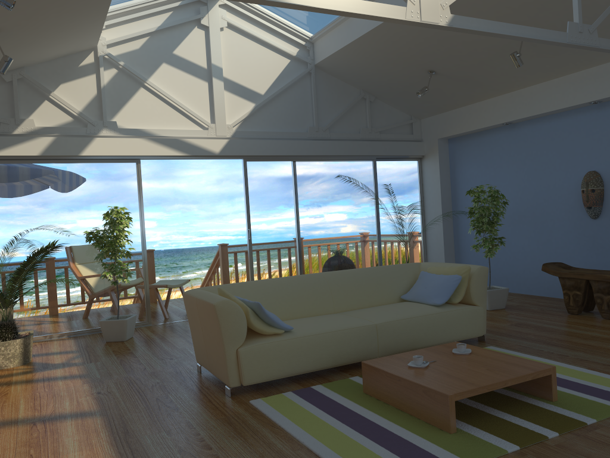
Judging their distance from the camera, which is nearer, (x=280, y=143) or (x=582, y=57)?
(x=582, y=57)

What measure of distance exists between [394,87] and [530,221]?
8.33ft

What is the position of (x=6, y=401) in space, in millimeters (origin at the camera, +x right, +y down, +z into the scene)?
(-2085, 1202, 3695)

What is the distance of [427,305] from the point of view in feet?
14.4

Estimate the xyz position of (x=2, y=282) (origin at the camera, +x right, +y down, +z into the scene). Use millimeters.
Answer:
(-3031, 534, 5286)

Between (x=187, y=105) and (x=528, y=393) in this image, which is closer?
(x=528, y=393)

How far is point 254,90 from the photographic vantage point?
6.91 m

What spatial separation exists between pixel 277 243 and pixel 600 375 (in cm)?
432

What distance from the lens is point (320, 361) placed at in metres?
3.69

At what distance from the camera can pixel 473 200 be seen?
579 centimetres

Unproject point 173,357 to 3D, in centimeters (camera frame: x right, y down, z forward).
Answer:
(-115, 113, 464)

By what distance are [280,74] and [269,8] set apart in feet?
2.72

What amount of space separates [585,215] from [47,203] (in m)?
6.02

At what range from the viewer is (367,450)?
2.53 metres

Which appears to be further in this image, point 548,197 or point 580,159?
point 548,197

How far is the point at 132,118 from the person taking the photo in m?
6.21

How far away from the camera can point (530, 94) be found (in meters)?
6.30

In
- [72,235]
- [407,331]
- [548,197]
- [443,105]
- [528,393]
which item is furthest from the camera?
[443,105]

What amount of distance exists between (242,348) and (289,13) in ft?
15.9

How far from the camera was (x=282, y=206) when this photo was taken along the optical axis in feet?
23.1

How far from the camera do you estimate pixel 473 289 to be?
4.42 meters

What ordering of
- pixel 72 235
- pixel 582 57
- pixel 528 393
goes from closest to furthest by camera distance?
pixel 528 393, pixel 582 57, pixel 72 235

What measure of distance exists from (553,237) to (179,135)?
4.69m
